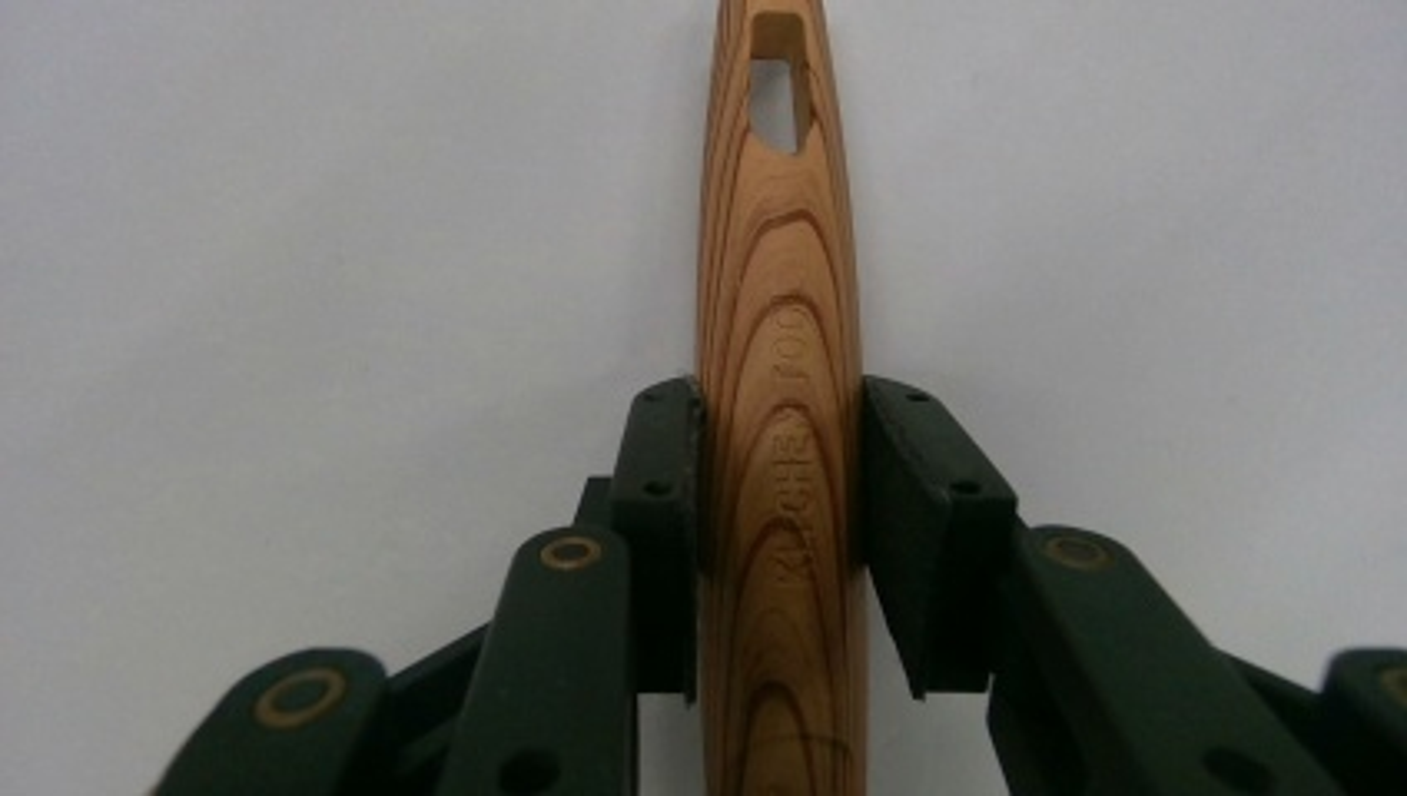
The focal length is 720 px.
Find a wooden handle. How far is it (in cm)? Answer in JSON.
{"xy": [774, 333], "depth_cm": 9.1}
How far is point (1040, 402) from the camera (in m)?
0.11
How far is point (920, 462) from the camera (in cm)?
7.9
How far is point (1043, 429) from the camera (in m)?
0.11
